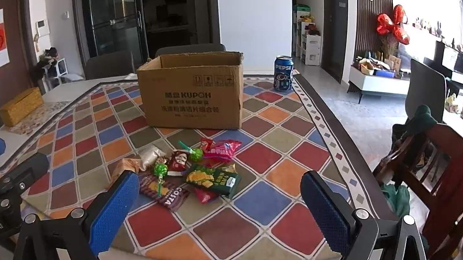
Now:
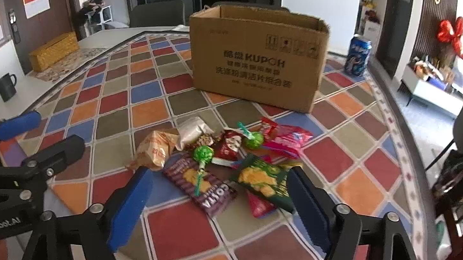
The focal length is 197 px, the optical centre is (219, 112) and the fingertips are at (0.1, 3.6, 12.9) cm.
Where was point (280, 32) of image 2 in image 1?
[202, 71]
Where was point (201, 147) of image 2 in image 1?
[158, 165]
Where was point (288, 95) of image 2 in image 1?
[219, 118]
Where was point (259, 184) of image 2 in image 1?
[201, 180]
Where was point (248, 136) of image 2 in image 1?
[189, 151]
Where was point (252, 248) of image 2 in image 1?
[206, 226]
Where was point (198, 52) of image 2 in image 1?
[146, 97]
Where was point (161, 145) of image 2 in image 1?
[129, 167]
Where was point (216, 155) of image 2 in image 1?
[169, 169]
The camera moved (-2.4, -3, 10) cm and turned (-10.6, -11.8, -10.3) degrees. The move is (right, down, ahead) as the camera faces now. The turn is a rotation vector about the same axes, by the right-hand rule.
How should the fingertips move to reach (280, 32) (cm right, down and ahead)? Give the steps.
Same point in image 1: (202, 71)
Lens distortion: too large to triangulate
Depth: about 25.5 cm
Right of the camera: about 8.6 cm
Down from the camera: about -11.5 cm
From the fingertips = (right, down, depth) - fingertips = (8.6, -11.5, 25.5) - (0.1, 3.6, 12.9) = (8.5, -15.1, 12.6) cm
Would the fingertips close on that exact spot? no
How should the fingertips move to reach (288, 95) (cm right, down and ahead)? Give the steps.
Same point in image 1: (219, 118)
Lens distortion: too large to triangulate
Depth: about 31.6 cm
Right of the camera: about 11.6 cm
Down from the camera: about -2.9 cm
From the fingertips = (right, down, depth) - fingertips = (11.6, -2.9, 31.6) - (0.1, 3.6, 12.9) = (11.5, -6.5, 18.7) cm
Would the fingertips close on that exact spot? no
